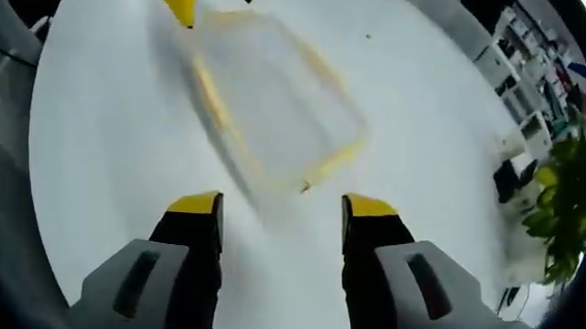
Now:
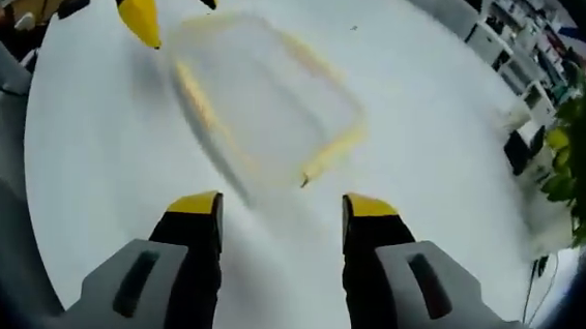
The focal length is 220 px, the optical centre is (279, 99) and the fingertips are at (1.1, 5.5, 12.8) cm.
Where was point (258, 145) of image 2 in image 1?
[265, 148]
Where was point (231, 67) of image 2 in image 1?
[246, 68]
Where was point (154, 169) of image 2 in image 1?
[162, 160]
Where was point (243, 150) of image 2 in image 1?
[251, 152]
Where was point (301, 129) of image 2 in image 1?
[307, 137]
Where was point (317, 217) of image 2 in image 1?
[315, 222]
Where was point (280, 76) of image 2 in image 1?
[292, 82]
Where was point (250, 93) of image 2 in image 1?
[262, 96]
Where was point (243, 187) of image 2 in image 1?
[248, 187]
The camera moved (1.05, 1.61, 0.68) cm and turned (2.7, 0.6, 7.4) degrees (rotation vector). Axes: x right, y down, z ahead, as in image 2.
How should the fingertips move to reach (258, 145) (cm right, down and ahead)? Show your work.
Same point in image 1: (265, 148)
Lens distortion: small
Corrected for the turn = (265, 148) rotated by (-2.7, -0.6, -7.4) degrees = (270, 161)
Shift in y = 161 - 145 = 16 px
Pixels from centre = 161 - 99 = 62 px
Depth = (focal length * move down - pixels from centre * move ahead) / shift = (220 * 1.61 - 62 * 0.68) / 16 = (354.2 - 42.16) / 16 = 312.04 / 16 = 19.5 cm
Right of the camera = (x - centre x) * depth / focal length = (258 - 279) * 19.5 / 220 = -1.9 cm
Down from the camera = (y - centre y) * depth / focal length = (145 - 99) * 19.5 / 220 = 4.1 cm
Offset = (right, down, depth) - fingertips = (-1.9, 4.1, 19.5) - (1.1, 5.5, 12.8) = (-3.0, -1.4, 6.7) cm
If I closed now, would that point be between the fingertips? no
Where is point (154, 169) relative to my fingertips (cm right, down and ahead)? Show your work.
Same point in image 1: (162, 160)
Lens distortion: large, but it has little effect on this depth
Corrected for the turn = (162, 160) rotated by (-2.7, -0.6, -7.4) degrees = (167, 187)
Shift in y = 187 - 169 = 18 px
Pixels from centre = 187 - 99 = 88 px
Depth = (focal length * move down - pixels from centre * move ahead) / shift = (220 * 1.61 - 88 * 0.68) / 18 = (354.2 - 59.84) / 18 = 294.36 / 18 = 16.4 cm
Right of the camera: about -11.0 cm
Down from the camera: about 6.1 cm
Offset = (right, down, depth) - fingertips = (-11.0, 6.1, 16.4) - (1.1, 5.5, 12.8) = (-12.1, 0.6, 3.6) cm
If I closed now, would that point be between the fingertips? no
